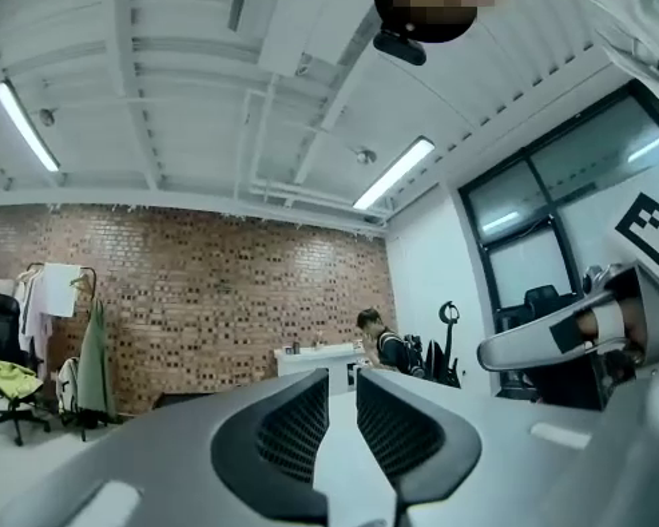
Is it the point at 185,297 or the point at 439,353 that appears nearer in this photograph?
the point at 439,353

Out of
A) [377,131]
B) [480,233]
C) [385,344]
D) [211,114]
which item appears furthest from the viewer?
[480,233]

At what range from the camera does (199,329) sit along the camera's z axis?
179.3 centimetres

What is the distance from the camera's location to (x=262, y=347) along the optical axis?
199.7 cm

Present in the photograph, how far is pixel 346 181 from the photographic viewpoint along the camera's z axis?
251.9cm

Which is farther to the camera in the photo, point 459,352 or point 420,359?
point 459,352

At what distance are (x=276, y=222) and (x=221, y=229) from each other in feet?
2.224

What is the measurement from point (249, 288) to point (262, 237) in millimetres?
647

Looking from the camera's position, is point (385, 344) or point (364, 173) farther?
point (364, 173)

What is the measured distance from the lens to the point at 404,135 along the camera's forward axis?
185.5 cm

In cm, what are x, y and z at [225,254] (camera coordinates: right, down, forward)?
(-117.5, -10.6, 214.1)

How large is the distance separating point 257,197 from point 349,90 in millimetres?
1737

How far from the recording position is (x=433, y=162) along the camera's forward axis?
7.197ft

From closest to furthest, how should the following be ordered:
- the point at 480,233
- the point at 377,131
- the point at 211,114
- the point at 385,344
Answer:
the point at 385,344 → the point at 211,114 → the point at 377,131 → the point at 480,233

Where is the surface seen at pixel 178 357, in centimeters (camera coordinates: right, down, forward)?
(-150.7, 91.0, 161.4)

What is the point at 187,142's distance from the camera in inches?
66.93

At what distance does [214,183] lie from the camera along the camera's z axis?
2.340 metres

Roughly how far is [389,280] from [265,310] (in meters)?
1.884

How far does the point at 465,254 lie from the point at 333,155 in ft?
5.994

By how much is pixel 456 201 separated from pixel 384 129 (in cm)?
121.5

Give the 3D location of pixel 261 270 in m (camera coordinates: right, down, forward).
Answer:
(-0.786, 0.080, 2.258)

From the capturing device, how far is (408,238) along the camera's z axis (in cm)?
275.4

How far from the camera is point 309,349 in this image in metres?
2.161
